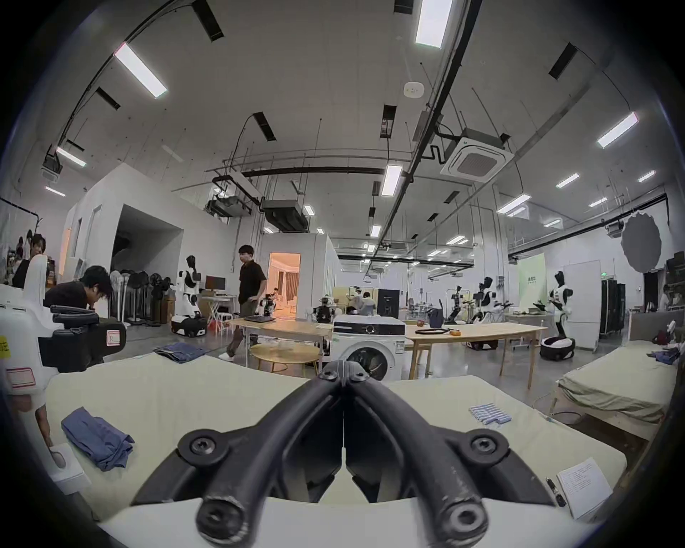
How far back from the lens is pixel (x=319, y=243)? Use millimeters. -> I'd say 6813 mm.
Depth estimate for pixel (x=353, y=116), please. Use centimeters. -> Approximately 403.8 cm.
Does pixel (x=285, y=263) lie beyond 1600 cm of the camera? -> nope
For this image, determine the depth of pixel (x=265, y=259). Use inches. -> 262.6 in, roughly.
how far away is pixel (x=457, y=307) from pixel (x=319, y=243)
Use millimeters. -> About 5122 mm, straight-line.
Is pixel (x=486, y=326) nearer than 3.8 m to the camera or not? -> yep
